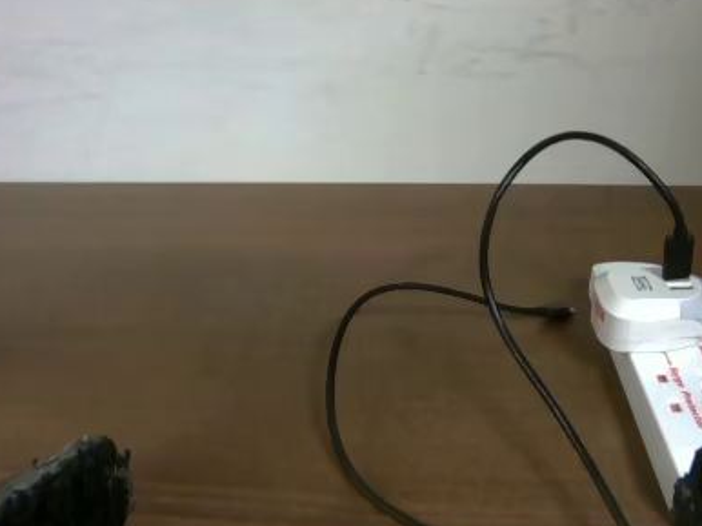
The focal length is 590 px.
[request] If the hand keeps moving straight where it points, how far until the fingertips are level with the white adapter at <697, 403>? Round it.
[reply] 17 cm.
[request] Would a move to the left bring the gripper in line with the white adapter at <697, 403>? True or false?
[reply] False.
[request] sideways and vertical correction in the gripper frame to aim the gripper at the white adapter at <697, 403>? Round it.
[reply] Right by 15 cm and down by 12 cm.
